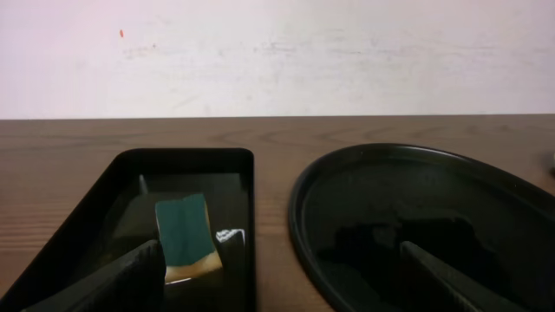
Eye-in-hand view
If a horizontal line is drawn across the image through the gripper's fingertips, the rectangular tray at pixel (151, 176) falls above it.
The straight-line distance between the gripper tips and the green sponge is 22.1 cm.
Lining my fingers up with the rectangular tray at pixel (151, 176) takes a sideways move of 18.8 cm left.
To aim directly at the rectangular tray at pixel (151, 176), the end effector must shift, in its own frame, down.
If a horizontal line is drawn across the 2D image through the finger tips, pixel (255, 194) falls above it.
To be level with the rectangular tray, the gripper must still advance 28.5 cm.
